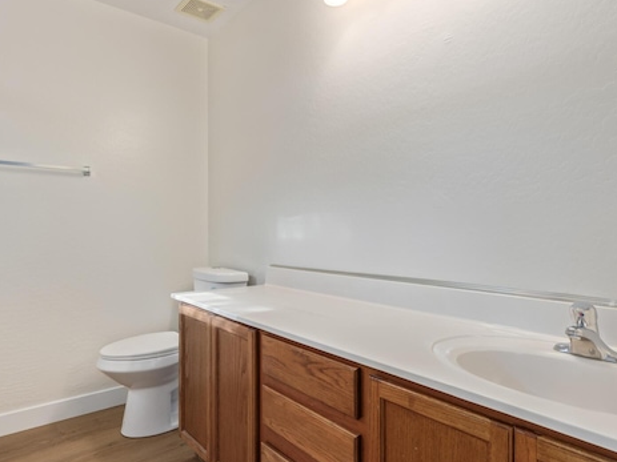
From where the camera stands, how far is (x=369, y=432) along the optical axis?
2.90 ft

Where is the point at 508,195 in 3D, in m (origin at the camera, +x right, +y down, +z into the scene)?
(0.63, -0.11, 1.16)

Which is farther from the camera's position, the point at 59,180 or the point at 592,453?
the point at 59,180

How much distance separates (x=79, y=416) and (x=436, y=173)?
2402 mm

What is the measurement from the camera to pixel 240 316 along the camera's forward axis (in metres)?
1.32

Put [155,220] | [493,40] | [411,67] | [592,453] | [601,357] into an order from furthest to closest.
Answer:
1. [155,220]
2. [411,67]
3. [493,40]
4. [601,357]
5. [592,453]

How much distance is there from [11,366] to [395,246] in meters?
2.15

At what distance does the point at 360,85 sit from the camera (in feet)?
5.29

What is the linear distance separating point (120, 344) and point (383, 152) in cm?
173

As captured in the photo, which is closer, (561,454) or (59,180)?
(561,454)

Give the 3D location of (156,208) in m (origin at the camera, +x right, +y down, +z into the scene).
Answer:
(-1.04, -0.16, 2.51)

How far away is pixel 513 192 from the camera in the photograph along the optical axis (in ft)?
3.76

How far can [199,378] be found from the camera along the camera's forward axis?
1592 millimetres

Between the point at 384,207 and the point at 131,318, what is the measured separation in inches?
72.7

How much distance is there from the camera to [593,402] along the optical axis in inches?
33.4

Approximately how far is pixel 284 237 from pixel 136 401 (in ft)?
3.91

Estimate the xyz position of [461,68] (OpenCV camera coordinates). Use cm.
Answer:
(53, -56, 127)

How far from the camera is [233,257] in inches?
95.8

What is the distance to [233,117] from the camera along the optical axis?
244 centimetres

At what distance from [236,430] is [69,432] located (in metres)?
1.28

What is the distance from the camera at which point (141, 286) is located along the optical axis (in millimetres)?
2436

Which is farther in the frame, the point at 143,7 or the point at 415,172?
the point at 143,7

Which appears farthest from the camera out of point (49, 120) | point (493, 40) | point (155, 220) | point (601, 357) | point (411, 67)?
point (155, 220)
